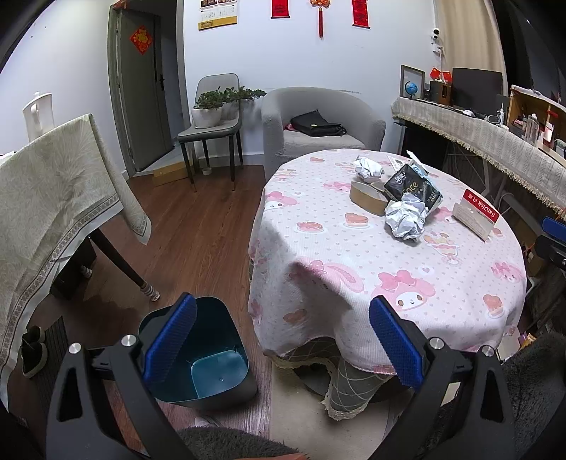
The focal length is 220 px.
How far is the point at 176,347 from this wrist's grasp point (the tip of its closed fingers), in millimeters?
71

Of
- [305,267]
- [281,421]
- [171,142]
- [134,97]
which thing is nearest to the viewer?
[305,267]

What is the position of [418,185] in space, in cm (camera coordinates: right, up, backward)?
(19.2, 6.9, -25.7)

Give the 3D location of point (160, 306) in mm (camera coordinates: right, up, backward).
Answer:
(-479, -286, -731)

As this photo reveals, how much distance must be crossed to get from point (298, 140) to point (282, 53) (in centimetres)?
85.1

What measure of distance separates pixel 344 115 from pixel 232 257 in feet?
3.77

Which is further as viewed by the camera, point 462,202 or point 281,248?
point 462,202

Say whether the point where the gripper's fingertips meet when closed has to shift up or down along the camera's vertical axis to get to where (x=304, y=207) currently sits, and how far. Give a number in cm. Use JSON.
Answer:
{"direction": "up", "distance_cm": 7.1}

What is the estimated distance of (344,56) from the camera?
120.4cm

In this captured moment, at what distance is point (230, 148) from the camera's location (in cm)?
130.0

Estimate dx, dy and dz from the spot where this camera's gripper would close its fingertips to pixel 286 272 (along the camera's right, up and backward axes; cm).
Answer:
(0.5, -0.6, -9.8)

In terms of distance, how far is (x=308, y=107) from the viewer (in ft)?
4.56

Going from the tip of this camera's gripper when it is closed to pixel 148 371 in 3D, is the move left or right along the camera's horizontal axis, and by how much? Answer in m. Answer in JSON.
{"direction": "left", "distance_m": 0.046}

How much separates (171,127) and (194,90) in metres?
1.34

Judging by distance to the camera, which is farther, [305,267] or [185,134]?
[185,134]

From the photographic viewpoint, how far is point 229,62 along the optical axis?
1.26 m

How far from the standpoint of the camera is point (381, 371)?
0.16 m

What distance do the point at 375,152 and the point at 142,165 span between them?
8.005 feet

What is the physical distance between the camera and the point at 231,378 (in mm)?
534

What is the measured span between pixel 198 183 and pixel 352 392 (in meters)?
1.67

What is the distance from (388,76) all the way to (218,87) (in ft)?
4.45

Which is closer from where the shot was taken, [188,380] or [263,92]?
[188,380]

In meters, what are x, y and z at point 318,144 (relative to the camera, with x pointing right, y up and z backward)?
(0.204, 0.490, -1.108)

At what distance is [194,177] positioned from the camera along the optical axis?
1677 millimetres

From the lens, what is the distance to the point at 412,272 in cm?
19.2

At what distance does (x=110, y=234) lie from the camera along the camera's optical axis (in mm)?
1110

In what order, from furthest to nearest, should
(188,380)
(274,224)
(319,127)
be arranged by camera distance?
(319,127) → (188,380) → (274,224)
